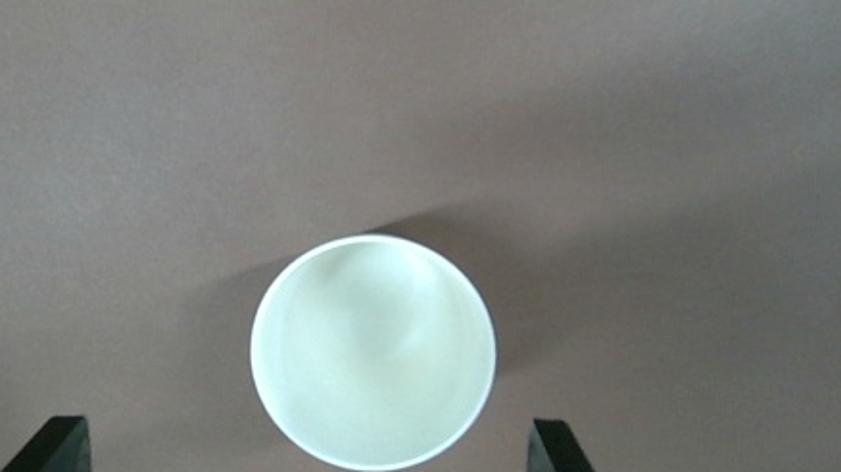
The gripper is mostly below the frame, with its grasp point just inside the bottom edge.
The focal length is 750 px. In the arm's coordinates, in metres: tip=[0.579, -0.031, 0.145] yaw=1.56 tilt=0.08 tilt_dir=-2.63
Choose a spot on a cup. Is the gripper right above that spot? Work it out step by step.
Cup: at (373, 334)
Going straight down, the gripper lands at: (346, 322)
Offset right in the image: about 0.011 m
Offset up in the image: about -0.005 m
Image right, in the arm's axes = (cos(yaw), sin(yaw)) = (cos(1.56), sin(1.56)) = (0.011, 1.000)
Image up, in the arm's axes = (-sin(yaw), cos(yaw)) = (-1.000, 0.011)
Move = offset right * image right + offset up * image up = 0.011 * (0.011, 1.000) + (-0.005) * (-1.000, 0.011) = (0.005, 0.011) m
Target = tip + move = (0.579, -0.031) + (0.005, 0.011) = (0.584, -0.020) m
Distance to move = sqrt(0.005^2 + 0.011^2) = 0.012 m
Lined up (within 0.02 m)? 0.012 < 0.02, so yes
